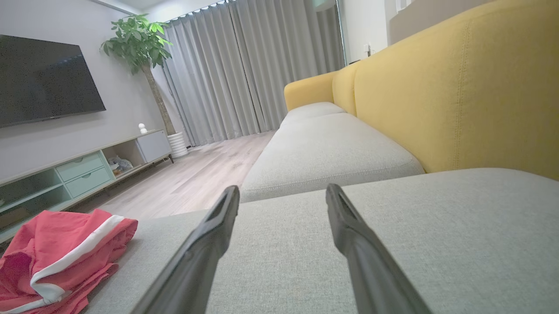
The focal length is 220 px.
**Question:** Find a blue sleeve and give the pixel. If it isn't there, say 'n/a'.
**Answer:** n/a

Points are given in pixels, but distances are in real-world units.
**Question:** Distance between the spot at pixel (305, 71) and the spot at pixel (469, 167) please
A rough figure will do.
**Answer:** 3.3 metres

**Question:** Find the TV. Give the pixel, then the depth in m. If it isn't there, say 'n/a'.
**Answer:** (44, 78), 1.8 metres

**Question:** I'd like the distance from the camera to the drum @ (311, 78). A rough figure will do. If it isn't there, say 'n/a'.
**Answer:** n/a

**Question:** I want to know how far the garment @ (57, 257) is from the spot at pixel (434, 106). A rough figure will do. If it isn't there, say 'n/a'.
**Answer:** 0.8 metres

